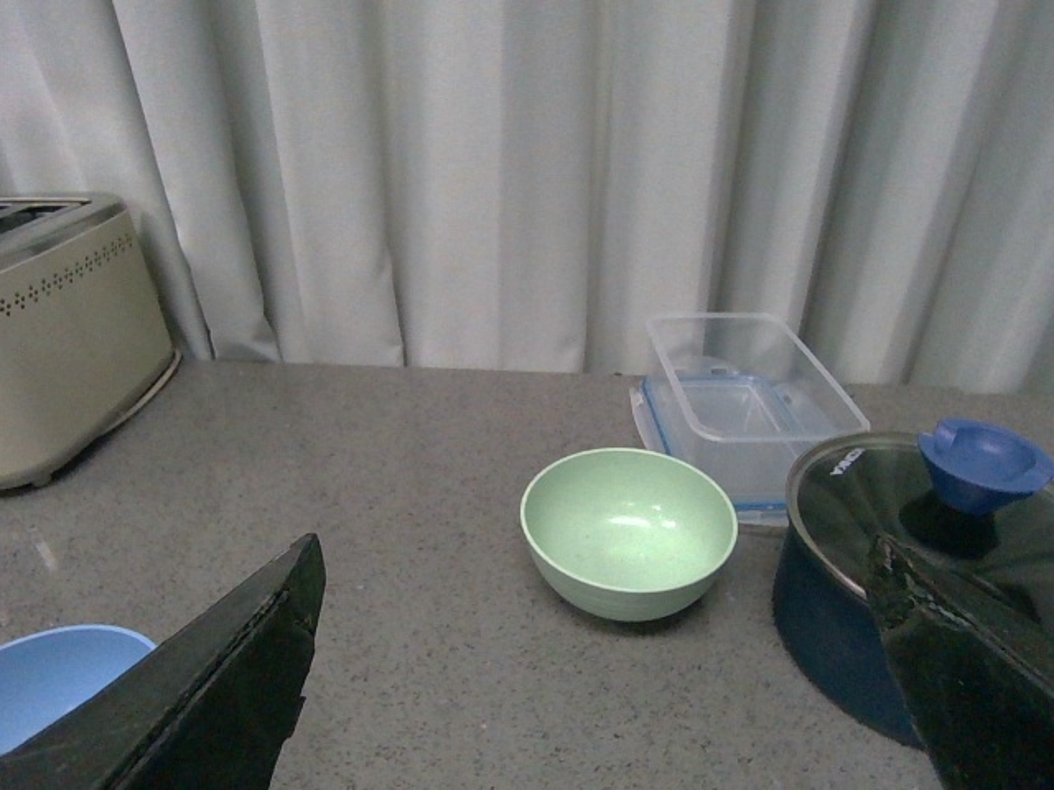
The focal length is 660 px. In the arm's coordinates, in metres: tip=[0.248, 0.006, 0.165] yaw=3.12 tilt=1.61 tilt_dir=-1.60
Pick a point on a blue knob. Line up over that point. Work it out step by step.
Blue knob: pixel (984, 456)
Where the gripper would land: below the picture
Error right in the picture: about 0.223 m
Error up in the picture: about 0.204 m
Picture right, in the arm's axes = (cos(yaw), sin(yaw)) = (cos(3.12), sin(3.12)) = (-1.000, 0.022)
Picture up, in the arm's axes = (-sin(yaw), cos(yaw)) = (-0.022, -1.000)
Move = error right * picture right + error up * picture up = 0.223 * (-1.000, 0.022) + 0.204 * (-0.022, -1.000) = (-0.227, -0.199) m
New position = tip + move = (0.248, 0.006) + (-0.227, -0.199) = (0.021, -0.193) m
Length of the move = sqrt((-0.227)^2 + (-0.199)^2) = 0.302 m
Lined up already (within 0.02 m)? 0.302 >= 0.02, so no
